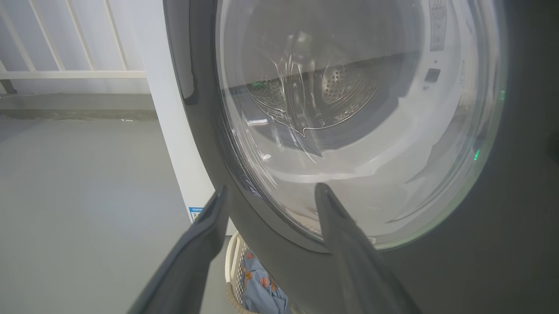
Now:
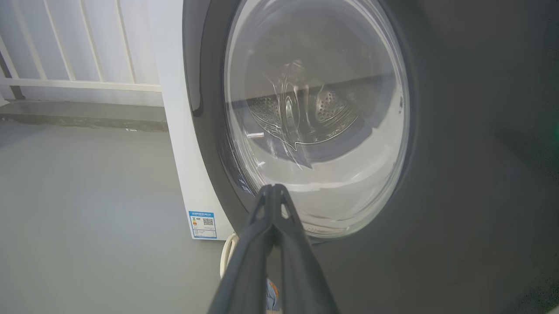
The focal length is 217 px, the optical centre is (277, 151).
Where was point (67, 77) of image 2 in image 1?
[56, 68]
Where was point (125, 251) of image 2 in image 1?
[126, 249]
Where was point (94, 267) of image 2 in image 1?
[94, 268]
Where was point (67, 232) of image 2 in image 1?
[65, 231]
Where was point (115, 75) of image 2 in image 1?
[105, 63]
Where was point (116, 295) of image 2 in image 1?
[118, 296]
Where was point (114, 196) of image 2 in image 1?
[112, 191]
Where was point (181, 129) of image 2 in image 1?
[172, 117]
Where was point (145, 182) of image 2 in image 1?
[144, 175]
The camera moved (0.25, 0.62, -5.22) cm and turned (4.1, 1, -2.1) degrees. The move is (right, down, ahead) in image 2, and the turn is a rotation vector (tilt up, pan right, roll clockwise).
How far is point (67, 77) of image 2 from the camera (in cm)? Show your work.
In image 1: (56, 68)
Lens distortion: too large to triangulate
Depth by eye ≈ 102.1 cm
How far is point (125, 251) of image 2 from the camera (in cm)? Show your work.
In image 1: (126, 249)
Lens distortion: small
With the camera's turn undone = (126, 249) rotated by (-4.1, -1, 2.1) degrees = (111, 264)
Disparity in x = 111 - 125 = -14 px
Pixels from centre = 111 - 277 = -166 px
Depth = (focal length * move right - pixels from centre * move ahead) / disparity = (217 * 0.25 - (-166) * (-5.22)) / (-14) = (54.25 - 866.52) / (-14) = -812.27 / (-14) = 58.0 cm
